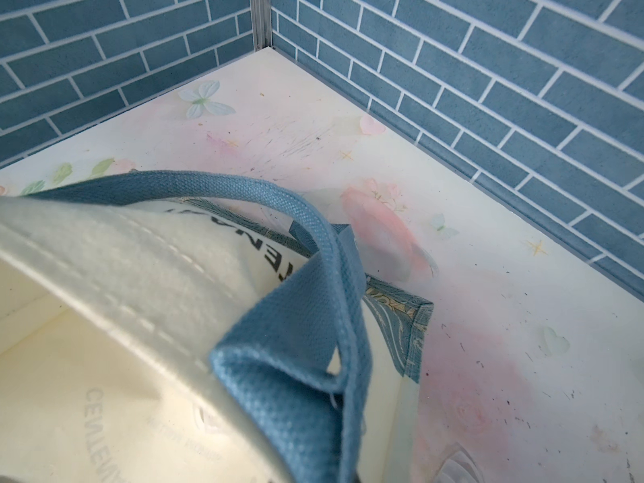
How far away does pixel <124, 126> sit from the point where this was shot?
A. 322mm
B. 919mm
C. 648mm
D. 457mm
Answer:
D
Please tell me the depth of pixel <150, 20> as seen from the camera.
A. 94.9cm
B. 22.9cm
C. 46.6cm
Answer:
C
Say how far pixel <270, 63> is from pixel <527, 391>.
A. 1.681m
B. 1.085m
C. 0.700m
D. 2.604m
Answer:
C
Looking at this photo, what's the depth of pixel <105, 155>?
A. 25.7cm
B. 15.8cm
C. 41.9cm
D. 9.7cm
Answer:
C
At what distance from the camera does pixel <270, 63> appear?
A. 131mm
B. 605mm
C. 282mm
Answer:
B
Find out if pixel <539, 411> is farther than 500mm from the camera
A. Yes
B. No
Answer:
B
